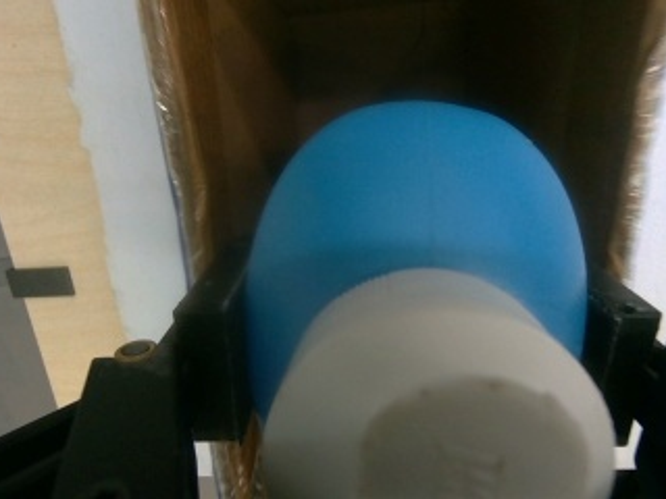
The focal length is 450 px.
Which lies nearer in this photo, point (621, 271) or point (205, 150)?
point (621, 271)

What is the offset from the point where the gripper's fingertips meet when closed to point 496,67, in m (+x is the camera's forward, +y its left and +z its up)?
(0.081, -0.058, 0.087)

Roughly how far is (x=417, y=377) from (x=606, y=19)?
9.5 centimetres

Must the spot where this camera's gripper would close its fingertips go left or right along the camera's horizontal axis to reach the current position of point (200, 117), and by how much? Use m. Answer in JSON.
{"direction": "left", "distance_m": 0.043}

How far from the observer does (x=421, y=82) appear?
24.6 centimetres

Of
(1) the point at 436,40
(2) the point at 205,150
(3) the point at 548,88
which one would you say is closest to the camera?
(2) the point at 205,150

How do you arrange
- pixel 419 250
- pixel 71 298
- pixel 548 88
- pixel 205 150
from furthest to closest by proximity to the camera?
pixel 71 298 > pixel 548 88 > pixel 205 150 > pixel 419 250

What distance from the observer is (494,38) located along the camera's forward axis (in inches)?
7.89

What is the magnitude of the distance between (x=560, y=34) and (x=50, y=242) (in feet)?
1.04

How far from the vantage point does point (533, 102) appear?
14.5 cm

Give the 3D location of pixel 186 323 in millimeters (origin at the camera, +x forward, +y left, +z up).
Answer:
(76, 24, -12)

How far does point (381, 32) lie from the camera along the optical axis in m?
0.24

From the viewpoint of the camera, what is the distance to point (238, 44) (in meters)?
0.14

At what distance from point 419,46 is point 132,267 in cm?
22.5

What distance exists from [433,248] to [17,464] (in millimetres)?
71

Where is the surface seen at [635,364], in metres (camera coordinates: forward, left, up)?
(0.076, -0.052, -0.020)

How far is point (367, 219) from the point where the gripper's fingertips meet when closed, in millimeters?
42

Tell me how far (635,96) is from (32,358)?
1313 mm

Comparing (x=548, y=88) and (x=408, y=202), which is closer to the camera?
(x=408, y=202)

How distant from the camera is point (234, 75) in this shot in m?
0.13

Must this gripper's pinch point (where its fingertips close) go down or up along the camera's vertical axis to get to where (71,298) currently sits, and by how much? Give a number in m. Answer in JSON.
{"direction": "down", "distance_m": 0.027}

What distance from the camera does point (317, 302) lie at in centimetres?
7.4

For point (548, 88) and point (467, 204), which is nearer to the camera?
point (467, 204)

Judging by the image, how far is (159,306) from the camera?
0.31 meters

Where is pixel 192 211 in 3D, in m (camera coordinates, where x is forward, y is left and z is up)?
(0.100, 0.031, 0.008)

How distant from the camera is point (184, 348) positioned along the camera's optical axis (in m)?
0.08

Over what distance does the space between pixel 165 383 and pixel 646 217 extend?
0.906 feet
